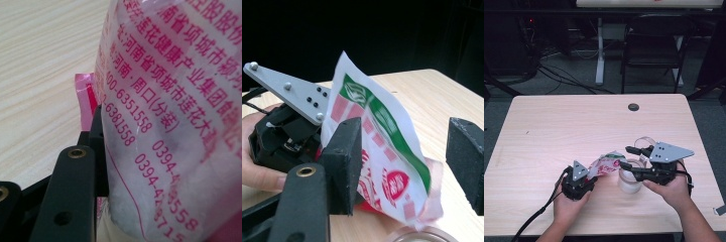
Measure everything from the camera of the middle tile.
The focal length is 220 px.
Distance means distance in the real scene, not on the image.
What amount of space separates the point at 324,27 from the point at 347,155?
47.02 inches

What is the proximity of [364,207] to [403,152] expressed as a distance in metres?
0.173

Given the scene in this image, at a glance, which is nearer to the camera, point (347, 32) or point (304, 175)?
point (304, 175)

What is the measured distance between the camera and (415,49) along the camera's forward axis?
1.486 m

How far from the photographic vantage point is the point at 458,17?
1332 mm

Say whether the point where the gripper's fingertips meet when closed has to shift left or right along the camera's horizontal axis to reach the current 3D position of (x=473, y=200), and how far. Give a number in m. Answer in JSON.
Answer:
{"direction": "right", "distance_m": 0.019}

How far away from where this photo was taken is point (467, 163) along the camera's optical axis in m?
0.079

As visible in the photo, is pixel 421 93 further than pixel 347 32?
No

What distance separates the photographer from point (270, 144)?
0.212 metres

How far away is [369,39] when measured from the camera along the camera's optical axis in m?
1.288

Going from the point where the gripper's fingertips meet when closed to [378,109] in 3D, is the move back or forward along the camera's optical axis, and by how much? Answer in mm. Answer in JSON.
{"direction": "forward", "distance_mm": 28}

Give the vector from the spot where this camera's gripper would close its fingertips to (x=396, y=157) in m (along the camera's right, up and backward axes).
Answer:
(0.001, -0.017, -0.029)

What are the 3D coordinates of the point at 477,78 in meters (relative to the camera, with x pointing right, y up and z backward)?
(0.821, 0.308, -1.494)

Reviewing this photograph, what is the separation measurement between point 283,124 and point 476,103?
49.0 centimetres

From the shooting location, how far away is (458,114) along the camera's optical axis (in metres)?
0.489

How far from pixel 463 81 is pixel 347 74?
5.342 ft

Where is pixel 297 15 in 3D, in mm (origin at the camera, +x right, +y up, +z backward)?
(-304, 499, -1069)

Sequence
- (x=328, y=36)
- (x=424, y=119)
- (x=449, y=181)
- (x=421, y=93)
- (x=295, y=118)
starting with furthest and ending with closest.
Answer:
(x=328, y=36)
(x=421, y=93)
(x=424, y=119)
(x=449, y=181)
(x=295, y=118)

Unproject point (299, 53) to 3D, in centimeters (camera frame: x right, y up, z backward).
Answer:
(-32.6, 34.5, -116.5)

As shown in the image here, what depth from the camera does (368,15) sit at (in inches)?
47.31

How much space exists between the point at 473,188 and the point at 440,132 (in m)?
0.372

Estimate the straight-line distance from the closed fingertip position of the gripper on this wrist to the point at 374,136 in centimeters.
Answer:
4.2

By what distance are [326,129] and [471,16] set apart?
1.513m

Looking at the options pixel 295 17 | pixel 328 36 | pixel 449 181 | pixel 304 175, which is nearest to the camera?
pixel 304 175

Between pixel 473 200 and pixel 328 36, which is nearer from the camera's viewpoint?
pixel 473 200

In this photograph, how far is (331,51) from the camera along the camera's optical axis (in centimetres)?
122.2

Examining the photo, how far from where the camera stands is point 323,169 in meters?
0.070
